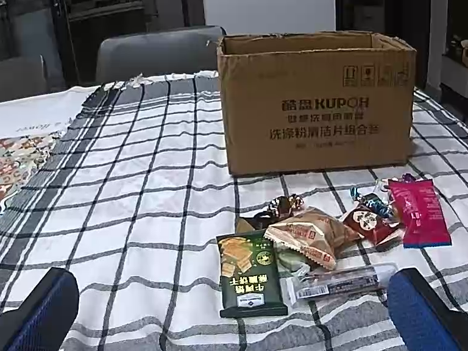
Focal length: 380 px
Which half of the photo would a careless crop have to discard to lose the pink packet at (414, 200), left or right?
right

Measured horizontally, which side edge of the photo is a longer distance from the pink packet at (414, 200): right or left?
left

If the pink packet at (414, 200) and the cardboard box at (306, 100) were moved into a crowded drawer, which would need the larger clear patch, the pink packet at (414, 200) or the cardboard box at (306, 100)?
the cardboard box

